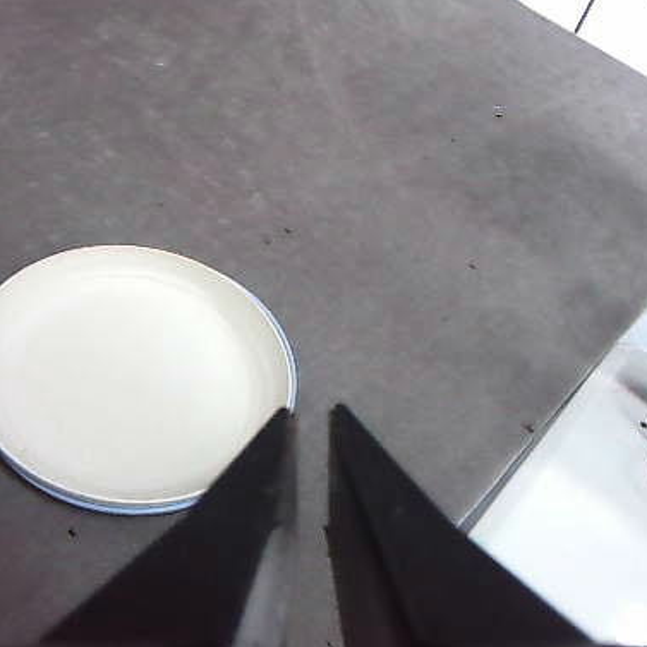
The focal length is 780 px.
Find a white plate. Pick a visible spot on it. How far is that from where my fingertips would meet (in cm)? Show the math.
Where the fingertips would meet: at (319, 430), depth ≈ 12.3 cm
White plate: at (126, 369), depth ≈ 52.5 cm
Forward = object depth - fingertip depth = 52.5 - 12.3 = 40.2 cm
Right of the fingertips ≈ -12.7 cm
Down from the fingertips ≈ 5.6 cm
Straight-line distance = √(forward² + right² + down²) = √(40.2² + (-12.7)² + 5.6²) = 42.5 cm
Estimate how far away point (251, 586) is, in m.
0.08
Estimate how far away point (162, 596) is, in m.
0.07
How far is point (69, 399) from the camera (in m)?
0.50
